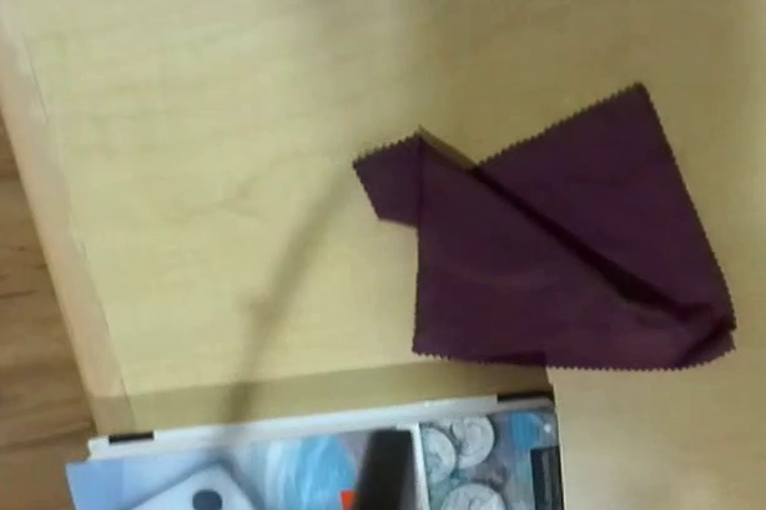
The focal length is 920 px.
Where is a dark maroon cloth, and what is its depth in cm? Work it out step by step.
Pixel: (570, 277)
Edge pixels: (416, 282), (697, 218)
Size in pixels = sqrt((697 - 416)^2 + (282 - 218)^2) = 288 px
Actual size: about 14.3 cm
Depth = focal length * actual size / size in pixels = 920 * 14.3 / 288 = 45.7 cm
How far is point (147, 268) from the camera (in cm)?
43.9
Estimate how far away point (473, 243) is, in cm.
44.8
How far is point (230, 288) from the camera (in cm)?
44.6
